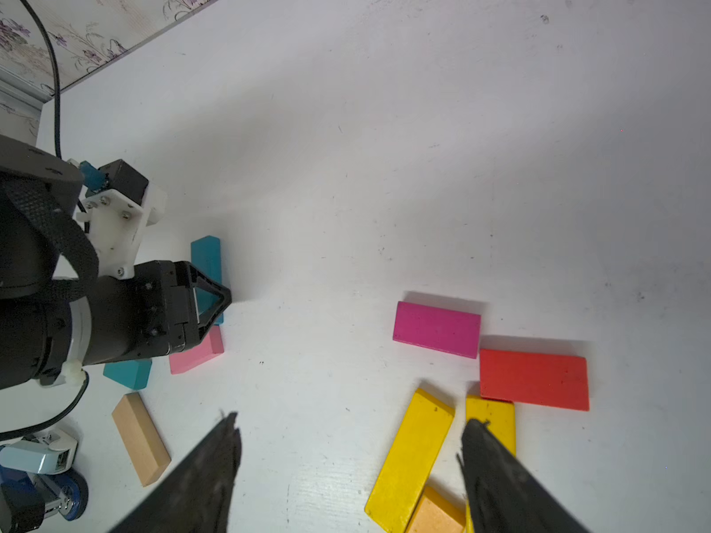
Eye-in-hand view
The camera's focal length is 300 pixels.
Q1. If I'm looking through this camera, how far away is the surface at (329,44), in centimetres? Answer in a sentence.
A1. The camera sees the surface at (329,44) at a depth of 32.2 centimetres.

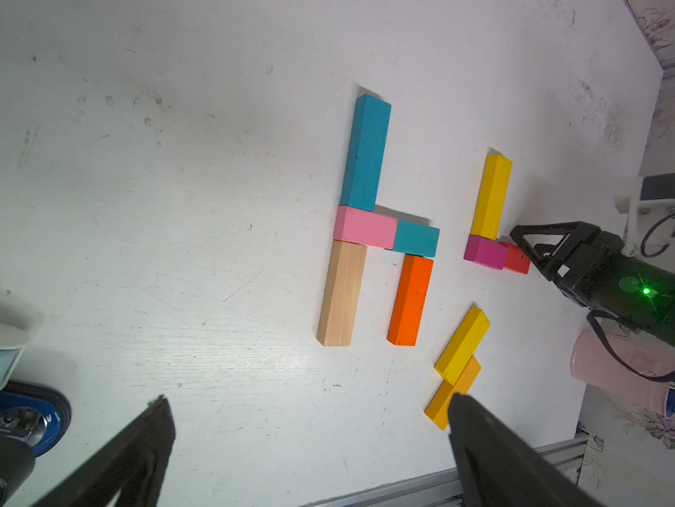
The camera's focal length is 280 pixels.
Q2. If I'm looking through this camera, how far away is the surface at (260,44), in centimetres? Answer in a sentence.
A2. The camera sees the surface at (260,44) at a depth of 20.2 centimetres.

